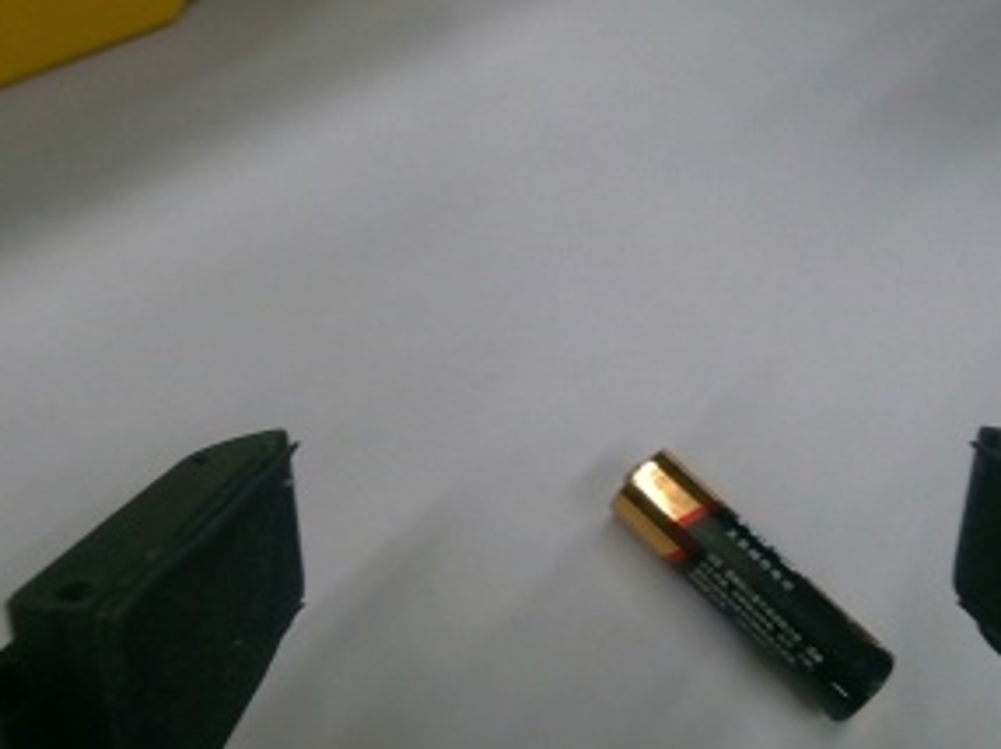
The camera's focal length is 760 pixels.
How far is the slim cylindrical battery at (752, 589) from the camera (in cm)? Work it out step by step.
Actual size ≈ 5.0 cm
Edges: (628, 479), (871, 696)
Apparent size = √((871 - 628)² + (696 - 479)²) = 326 px
Depth = focal length × actual size / apparent size = 760 × 5.0 / 326 = 11.7 cm
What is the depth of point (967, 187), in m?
0.192
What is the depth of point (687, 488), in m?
0.129
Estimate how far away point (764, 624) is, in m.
0.119
